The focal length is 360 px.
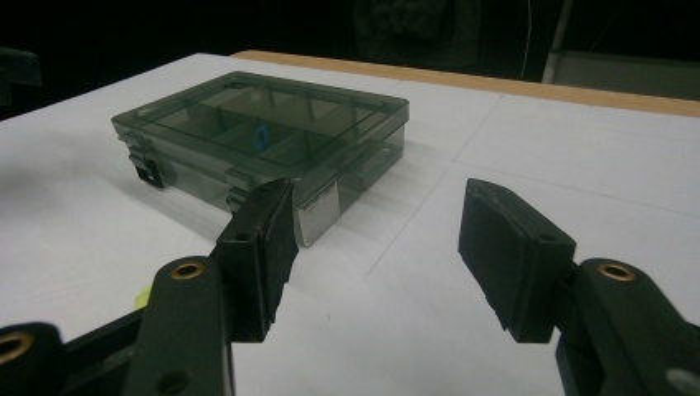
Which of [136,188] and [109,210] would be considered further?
[136,188]

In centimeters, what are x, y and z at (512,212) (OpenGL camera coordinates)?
(3.8, -0.3, -8.4)

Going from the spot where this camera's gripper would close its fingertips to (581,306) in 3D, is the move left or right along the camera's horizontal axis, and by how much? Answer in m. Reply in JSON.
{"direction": "right", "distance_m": 0.035}

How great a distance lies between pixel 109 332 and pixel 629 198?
28.6 centimetres

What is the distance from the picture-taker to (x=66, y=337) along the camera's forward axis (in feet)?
0.593

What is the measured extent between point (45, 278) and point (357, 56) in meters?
1.092

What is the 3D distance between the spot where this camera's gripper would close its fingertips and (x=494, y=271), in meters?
0.038

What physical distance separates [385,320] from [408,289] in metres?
0.023

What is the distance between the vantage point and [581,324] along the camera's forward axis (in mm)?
68

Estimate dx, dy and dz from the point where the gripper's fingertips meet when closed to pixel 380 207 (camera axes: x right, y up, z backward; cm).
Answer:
(1.2, 0.0, -13.3)

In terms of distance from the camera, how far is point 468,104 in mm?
369

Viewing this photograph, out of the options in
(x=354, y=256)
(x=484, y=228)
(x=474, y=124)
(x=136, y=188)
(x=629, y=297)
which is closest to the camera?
(x=629, y=297)

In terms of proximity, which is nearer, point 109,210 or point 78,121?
point 109,210

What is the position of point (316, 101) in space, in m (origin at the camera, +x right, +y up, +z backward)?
(-0.029, 0.085, -0.317)

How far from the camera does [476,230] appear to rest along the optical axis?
9.5cm

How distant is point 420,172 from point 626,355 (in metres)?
0.228

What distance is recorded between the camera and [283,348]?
16.7 cm

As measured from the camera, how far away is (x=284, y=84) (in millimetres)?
327

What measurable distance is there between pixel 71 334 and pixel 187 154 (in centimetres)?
11.7

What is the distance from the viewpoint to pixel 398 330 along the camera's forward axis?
170mm

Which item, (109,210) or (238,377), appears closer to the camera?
(238,377)

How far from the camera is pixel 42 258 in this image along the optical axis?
230 millimetres

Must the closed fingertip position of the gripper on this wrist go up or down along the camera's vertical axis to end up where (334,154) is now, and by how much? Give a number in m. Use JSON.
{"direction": "up", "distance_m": 0.032}

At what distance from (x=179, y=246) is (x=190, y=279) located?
180mm

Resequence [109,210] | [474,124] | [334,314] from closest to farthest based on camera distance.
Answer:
[334,314]
[109,210]
[474,124]

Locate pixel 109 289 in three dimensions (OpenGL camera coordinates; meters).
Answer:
(-0.137, -0.053, -0.204)

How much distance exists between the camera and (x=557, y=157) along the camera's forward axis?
0.916 feet
